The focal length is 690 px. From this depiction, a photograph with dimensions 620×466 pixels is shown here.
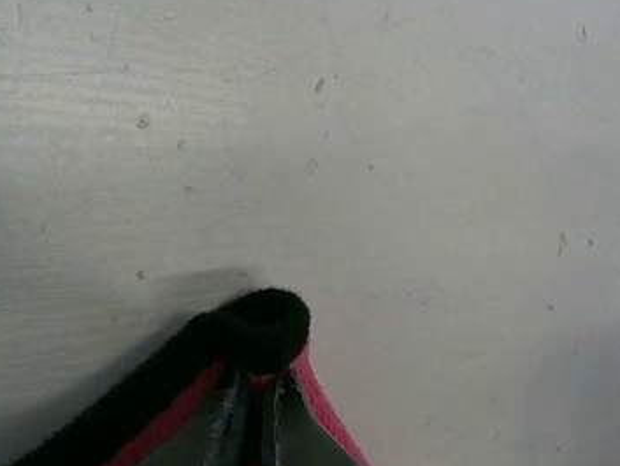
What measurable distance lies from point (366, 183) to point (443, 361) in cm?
5.7

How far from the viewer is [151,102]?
13.9 centimetres

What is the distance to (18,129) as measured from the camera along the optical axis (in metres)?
0.126

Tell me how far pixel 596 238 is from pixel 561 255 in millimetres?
19

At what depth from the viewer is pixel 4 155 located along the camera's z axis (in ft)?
0.409

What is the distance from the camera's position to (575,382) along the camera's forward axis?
0.738 feet

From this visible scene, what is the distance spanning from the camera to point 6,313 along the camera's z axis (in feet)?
0.414

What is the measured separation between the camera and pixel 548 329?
0.215 m

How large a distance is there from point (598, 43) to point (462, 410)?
4.83 inches

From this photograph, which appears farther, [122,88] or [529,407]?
[529,407]

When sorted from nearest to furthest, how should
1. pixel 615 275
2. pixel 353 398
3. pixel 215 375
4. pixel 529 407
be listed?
1. pixel 215 375
2. pixel 353 398
3. pixel 529 407
4. pixel 615 275

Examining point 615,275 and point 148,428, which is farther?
point 615,275

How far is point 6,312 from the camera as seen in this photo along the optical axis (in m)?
0.126

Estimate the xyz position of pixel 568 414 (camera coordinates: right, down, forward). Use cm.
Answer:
(8.5, 6.0, 22.4)

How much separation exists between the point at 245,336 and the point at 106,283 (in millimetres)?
30

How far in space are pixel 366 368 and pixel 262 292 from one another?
39 mm

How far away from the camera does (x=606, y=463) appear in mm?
239

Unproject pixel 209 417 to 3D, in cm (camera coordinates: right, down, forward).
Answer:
(-1.6, 3.0, 10.9)

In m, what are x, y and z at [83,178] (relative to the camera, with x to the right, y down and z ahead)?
(-0.044, -0.010, 0.133)

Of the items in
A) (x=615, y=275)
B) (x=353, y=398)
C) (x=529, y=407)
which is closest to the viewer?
(x=353, y=398)

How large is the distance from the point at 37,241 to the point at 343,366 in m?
0.080

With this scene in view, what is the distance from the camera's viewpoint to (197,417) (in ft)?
0.359

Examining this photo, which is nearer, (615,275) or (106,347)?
(106,347)
